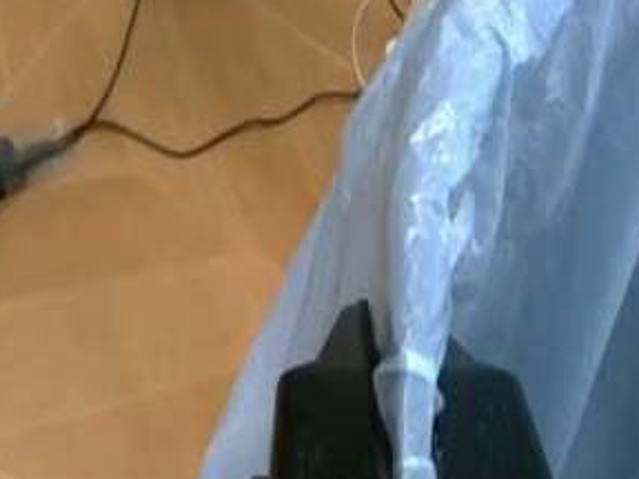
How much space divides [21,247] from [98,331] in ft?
0.443

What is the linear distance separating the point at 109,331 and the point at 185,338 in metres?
0.098

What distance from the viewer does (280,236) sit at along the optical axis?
109.4 cm

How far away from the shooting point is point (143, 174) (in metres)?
1.070

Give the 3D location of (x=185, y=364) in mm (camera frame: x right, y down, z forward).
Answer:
(-178, 126, 948)

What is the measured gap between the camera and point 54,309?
0.924 m

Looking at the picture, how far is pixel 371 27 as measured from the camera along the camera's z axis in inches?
54.96

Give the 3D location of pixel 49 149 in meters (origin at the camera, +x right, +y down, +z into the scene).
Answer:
(-0.376, -0.092, 1.020)

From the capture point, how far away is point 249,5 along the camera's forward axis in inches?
51.78

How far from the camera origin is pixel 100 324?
3.067ft

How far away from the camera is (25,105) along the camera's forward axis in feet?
3.473

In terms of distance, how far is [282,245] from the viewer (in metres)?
1.081

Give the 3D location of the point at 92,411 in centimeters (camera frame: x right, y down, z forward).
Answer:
(-28.1, 16.0, 87.7)

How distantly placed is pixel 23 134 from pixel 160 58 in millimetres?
247

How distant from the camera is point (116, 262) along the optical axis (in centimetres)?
98.7
